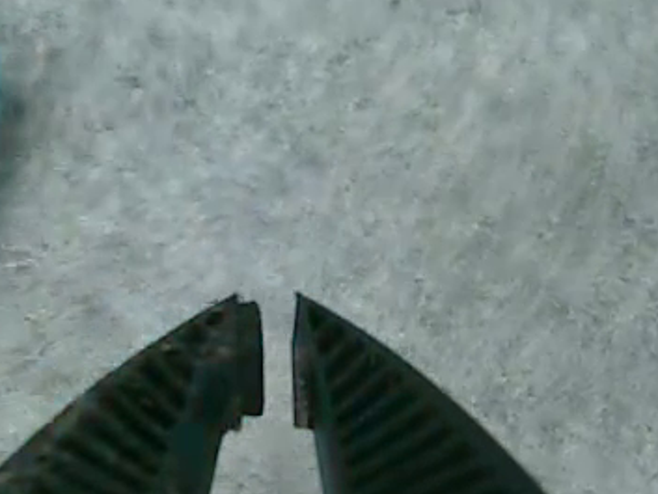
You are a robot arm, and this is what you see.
Relative to the camera, the spot at (54, 258) sits at a depth of 21.5 centimeters.
The depth of the spot at (470, 233) is 24.8 centimeters.
Between the spot at (77, 151) and the spot at (27, 345), the distance is 5.2 centimeters.
From where the picture was taken, the spot at (575, 260) is about 25.9 centimeters away.
In terms of distance to the camera, between the spot at (77, 151) and the spot at (62, 480) the larger belongs to the spot at (77, 151).
The camera's distance to the spot at (336, 185) comes out to 23.3 centimeters.
